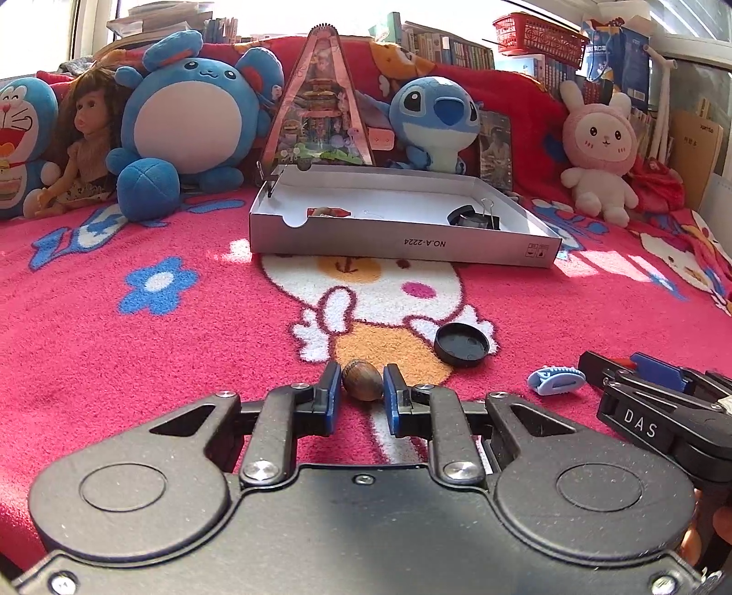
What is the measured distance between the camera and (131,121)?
32.8 centimetres

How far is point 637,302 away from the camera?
10.88 inches

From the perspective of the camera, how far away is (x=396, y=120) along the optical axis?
470 mm

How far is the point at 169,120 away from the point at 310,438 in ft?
1.34

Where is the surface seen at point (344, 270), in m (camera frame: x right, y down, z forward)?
(-0.015, -0.014, 0.269)

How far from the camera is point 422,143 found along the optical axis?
1.567 ft

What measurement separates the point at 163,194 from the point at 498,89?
1.958 ft

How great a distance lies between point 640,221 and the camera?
53.3 centimetres

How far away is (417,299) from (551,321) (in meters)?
0.11

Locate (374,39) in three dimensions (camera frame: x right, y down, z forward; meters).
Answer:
(0.018, -0.445, 0.494)

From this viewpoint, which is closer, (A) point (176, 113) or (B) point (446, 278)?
(B) point (446, 278)

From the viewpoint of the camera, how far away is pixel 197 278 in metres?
0.24

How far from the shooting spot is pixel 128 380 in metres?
0.15

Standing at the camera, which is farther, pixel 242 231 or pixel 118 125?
pixel 118 125

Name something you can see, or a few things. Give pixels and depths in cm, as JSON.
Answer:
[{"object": "small brown nut", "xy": [362, 386], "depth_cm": 15.3}, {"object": "grey cardboard box", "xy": [403, 242], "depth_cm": 28.8}, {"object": "black cap", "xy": [462, 350], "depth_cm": 19.7}, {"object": "blue hair clip", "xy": [556, 381], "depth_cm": 16.9}, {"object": "triangular display house", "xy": [320, 105], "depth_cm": 43.8}]

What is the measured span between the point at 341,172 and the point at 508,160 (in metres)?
0.33

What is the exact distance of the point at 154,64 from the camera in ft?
1.06

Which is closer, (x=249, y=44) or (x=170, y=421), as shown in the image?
(x=170, y=421)
